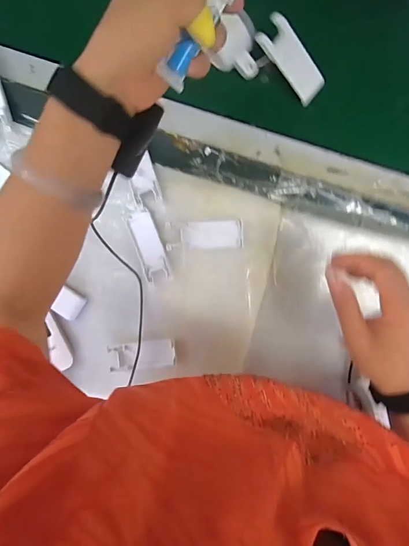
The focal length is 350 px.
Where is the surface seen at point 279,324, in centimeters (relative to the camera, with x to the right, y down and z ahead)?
(10.8, 7.4, 49.8)

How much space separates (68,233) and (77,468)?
189 millimetres

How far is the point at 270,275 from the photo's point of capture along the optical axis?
0.495m

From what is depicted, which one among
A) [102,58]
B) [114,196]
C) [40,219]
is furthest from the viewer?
[114,196]

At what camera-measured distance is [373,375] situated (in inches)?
12.21

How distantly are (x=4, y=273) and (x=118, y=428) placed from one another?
0.494ft

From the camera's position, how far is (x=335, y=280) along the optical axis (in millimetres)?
328

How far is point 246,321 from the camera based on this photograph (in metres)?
0.493

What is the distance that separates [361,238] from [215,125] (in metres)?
0.258

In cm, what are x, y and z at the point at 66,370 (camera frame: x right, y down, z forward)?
(-20.1, 14.2, 50.8)

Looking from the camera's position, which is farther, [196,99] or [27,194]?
[196,99]

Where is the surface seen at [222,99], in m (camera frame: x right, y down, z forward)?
(0.026, -0.244, 0.491)

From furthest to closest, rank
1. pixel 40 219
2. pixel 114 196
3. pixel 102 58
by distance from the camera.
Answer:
1. pixel 114 196
2. pixel 40 219
3. pixel 102 58

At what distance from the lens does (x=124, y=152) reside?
1.026 feet

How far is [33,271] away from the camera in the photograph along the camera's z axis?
11.25 inches

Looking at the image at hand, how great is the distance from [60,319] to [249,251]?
29.5 centimetres

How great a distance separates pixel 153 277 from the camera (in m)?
0.489

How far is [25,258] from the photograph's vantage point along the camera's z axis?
0.273 metres

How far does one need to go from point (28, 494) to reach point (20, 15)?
867mm

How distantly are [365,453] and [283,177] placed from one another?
347mm

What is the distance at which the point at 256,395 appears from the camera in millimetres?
286

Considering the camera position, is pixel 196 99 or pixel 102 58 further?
pixel 196 99

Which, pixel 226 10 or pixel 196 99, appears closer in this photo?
pixel 226 10
